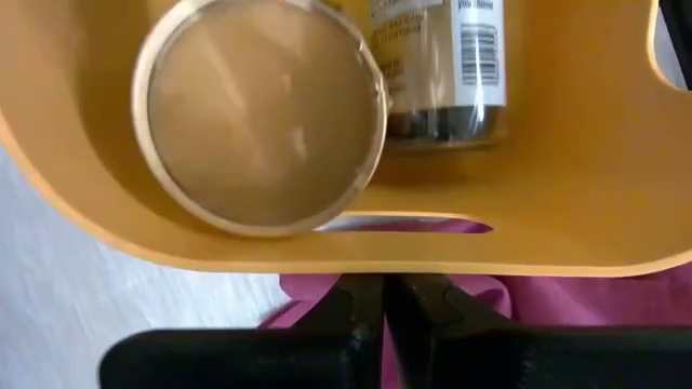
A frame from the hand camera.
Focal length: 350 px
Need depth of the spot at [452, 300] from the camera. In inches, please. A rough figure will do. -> Estimated at 3 inches.
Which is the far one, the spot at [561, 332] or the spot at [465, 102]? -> It's the spot at [465, 102].
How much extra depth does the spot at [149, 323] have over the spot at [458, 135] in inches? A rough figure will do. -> I'd say 3 inches.
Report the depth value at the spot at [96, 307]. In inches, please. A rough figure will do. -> About 8 inches from the camera.
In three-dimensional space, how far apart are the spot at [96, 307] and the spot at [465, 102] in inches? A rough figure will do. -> About 9 inches, straight-line.
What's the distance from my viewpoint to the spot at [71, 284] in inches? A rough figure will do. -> Maybe 8 inches.
